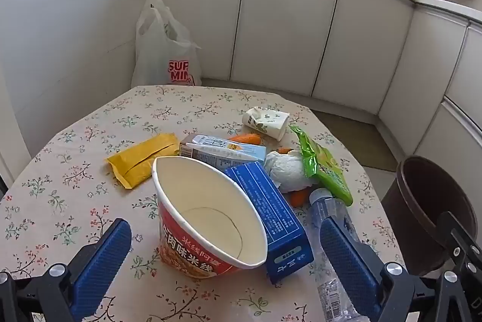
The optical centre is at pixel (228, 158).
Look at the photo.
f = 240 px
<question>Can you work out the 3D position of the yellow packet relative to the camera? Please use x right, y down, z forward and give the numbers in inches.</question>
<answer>(-5.4, 0.6, 12.8)</answer>
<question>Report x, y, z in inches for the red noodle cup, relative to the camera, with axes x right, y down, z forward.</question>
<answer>(-0.7, 3.6, 10.9)</answer>
